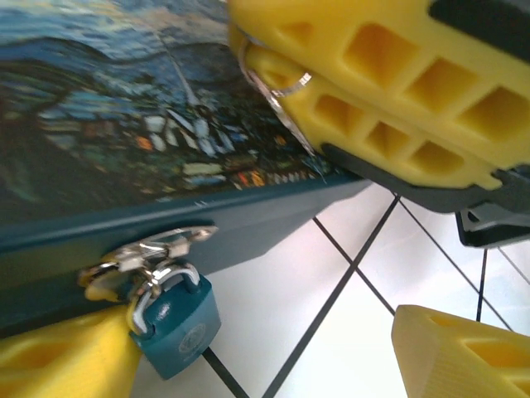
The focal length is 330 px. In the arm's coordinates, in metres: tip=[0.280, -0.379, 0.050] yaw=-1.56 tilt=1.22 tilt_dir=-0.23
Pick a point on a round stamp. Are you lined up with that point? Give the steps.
Round stamp: at (192, 340)
Where the gripper would land if lowered straight down: (206, 352)
Error right in the image ≈ -0.017 m
Error up in the image ≈ -0.006 m, after correcting for the viewing angle (in raw pixels, the point is above the landing spot)
Image right, in the arm's axes = (cos(yaw), sin(yaw)) = (cos(-1.56), sin(-1.56)) = (0.011, -1.000)
Image up, in the arm's axes = (-sin(yaw), cos(yaw)) = (1.000, 0.011)
Move = error right × image right + error up × image up = -0.017 × (0.011, -1.000) + (-0.006) × (1.000, 0.011) = (-0.006, 0.017) m
Goal = tip + move = (0.280, -0.379) + (-0.006, 0.017) = (0.274, -0.362) m
Distance to move = √((-0.006)² + 0.017²) = 0.018 m
Lined up (within 0.02 m)? 0.018 < 0.02, so yes
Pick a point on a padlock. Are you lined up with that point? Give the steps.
Padlock: at (170, 319)
Where the gripper would land if lowered straight down: (206, 352)
Error right in the image ≈ -0.028 m
Error up in the image ≈ -0.005 m, after correcting for the viewing angle (in raw pixels, the point is above the landing spot)
Image right, in the arm's axes = (cos(yaw), sin(yaw)) = (cos(-1.56), sin(-1.56)) = (0.011, -1.000)
Image up, in the arm's axes = (-sin(yaw), cos(yaw)) = (1.000, 0.011)
Move = error right × image right + error up × image up = -0.028 × (0.011, -1.000) + (-0.005) × (1.000, 0.011) = (-0.005, 0.028) m
Goal = tip + move = (0.280, -0.379) + (-0.005, 0.028) = (0.275, -0.351) m
Distance to move = √((-0.005)² + 0.028²) = 0.028 m
Lined up (within 0.02 m)? 0.028 ≥ 0.02, so no
